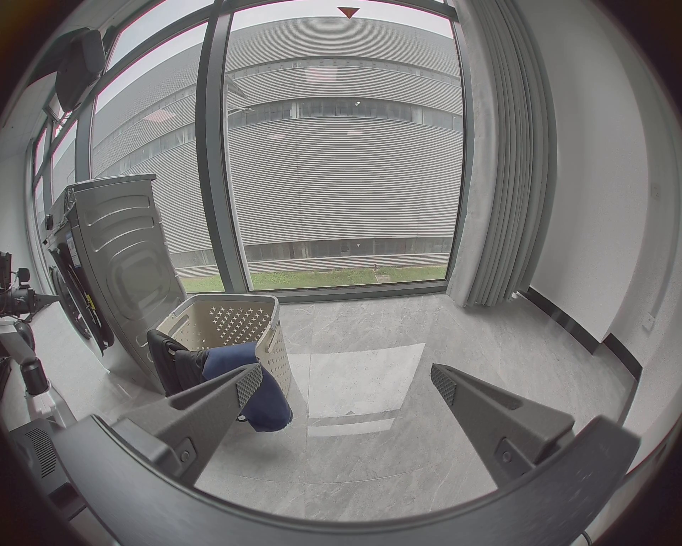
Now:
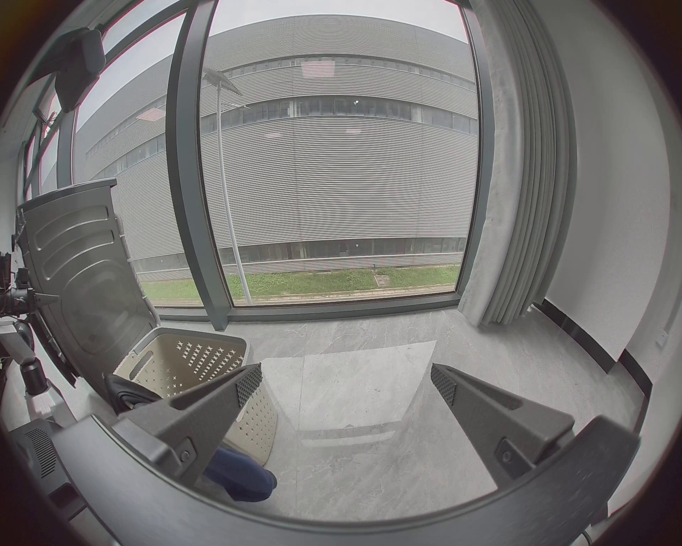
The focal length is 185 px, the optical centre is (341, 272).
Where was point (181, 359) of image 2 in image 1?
[211, 324]
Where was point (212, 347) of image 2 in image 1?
[243, 309]
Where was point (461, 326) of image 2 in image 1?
[449, 307]
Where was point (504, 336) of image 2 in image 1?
[488, 316]
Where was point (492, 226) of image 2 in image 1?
[472, 219]
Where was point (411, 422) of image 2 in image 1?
[403, 378]
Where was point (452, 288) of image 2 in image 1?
[443, 277]
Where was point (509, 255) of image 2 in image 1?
[487, 244]
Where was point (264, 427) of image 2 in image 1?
[282, 375]
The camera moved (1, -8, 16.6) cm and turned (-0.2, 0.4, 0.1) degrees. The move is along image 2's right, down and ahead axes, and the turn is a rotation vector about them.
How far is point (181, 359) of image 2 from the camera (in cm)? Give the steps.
Same point in image 1: (211, 324)
Lens distortion: too large to triangulate
Estimated depth ≈ 44.8 cm
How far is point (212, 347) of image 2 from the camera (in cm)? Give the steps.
Same point in image 1: (243, 309)
Lens distortion: too large to triangulate
Estimated depth ≈ 42.5 cm
